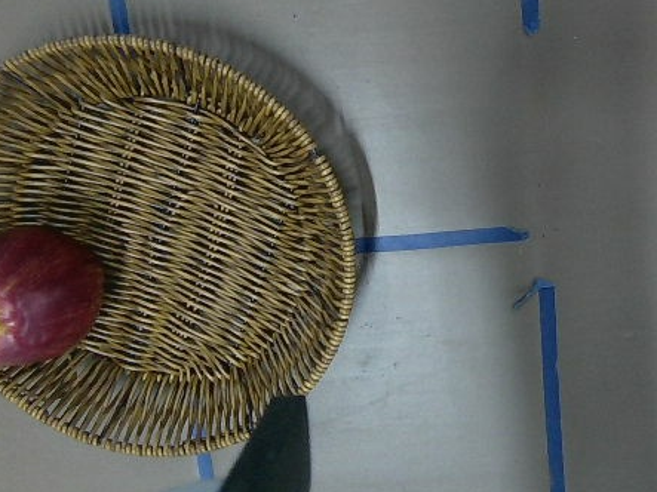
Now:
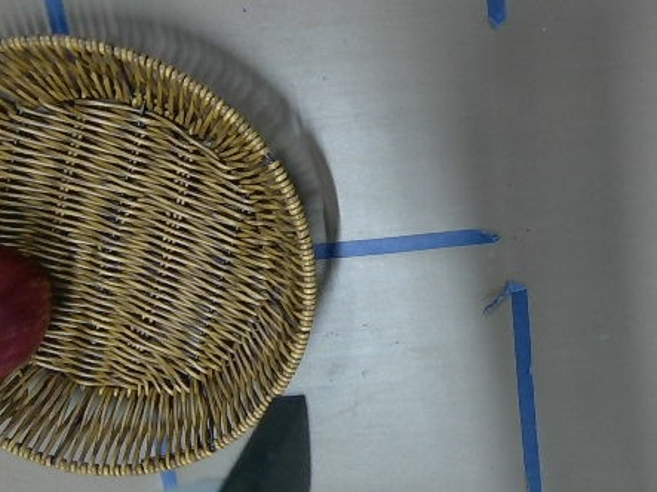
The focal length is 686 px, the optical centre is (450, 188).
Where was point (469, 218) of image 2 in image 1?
[500, 216]
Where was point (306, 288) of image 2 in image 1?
[346, 277]
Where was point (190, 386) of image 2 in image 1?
[230, 372]
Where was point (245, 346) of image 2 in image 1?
[284, 335]
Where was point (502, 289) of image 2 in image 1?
[530, 286]
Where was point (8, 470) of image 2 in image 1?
[52, 452]
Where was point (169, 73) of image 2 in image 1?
[226, 71]
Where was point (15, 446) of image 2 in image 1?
[64, 426]
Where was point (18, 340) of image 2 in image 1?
[75, 320]
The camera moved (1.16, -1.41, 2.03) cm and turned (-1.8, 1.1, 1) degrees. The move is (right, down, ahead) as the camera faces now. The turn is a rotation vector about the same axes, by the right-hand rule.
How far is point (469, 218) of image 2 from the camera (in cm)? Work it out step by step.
In image 1: (500, 216)
Lens distortion: small
With the camera's turn undone = (500, 216) rotated by (1.8, -1.1, -1) degrees = (487, 194)
Parallax in y = 194 - 218 = -24 px
Pixels from centre = 194 - 188 = 6 px
Depth = (focal length * move down - pixels from centre * move ahead) / parallax = (686 * (-1.41) - 6 * 2.03) / (-24) = (-967.26 - 12.18) / (-24) = -979.44 / (-24) = 40.8 cm
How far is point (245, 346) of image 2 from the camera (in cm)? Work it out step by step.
In image 1: (284, 335)
Lens distortion: small
With the camera's turn undone = (284, 335) rotated by (1.8, -1.1, -1) degrees = (273, 316)
Parallax in y = 316 - 346 = -30 px
Pixels from centre = 316 - 188 = 128 px
Depth = (focal length * move down - pixels from centre * move ahead) / parallax = (686 * (-1.41) - 128 * 2.03) / (-30) = (-967.26 - 259.84) / (-30) = -1227.1 / (-30) = 40.9 cm
